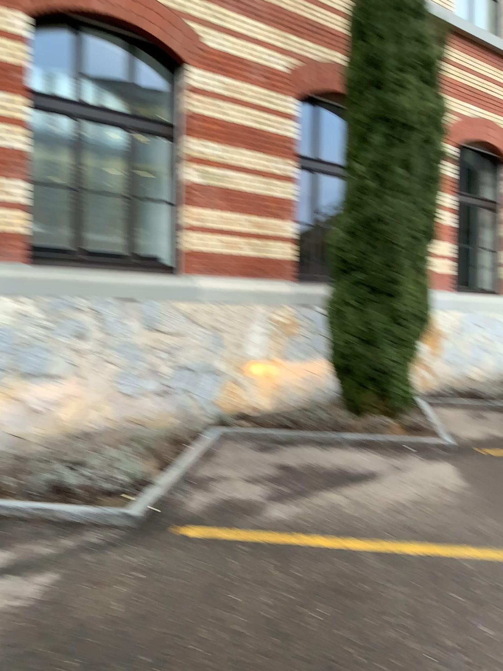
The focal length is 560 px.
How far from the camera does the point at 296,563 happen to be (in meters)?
3.00

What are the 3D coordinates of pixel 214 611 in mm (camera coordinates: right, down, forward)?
(-161, 1279, 2514)

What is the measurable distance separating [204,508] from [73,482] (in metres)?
0.93

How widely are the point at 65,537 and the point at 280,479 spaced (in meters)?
1.70

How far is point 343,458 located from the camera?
4762 millimetres

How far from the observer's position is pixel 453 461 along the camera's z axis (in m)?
4.82

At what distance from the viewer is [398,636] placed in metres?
2.31

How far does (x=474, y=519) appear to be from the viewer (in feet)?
12.4

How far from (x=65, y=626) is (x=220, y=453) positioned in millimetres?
2483

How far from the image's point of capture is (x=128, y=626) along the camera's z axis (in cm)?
236

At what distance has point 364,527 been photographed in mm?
3477

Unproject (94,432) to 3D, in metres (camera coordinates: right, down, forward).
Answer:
(-1.38, 0.92, 4.89)

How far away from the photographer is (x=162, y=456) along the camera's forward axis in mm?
4570

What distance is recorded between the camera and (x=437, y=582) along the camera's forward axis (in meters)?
2.82

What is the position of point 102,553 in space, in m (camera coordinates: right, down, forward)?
(-0.84, 1.28, 3.16)
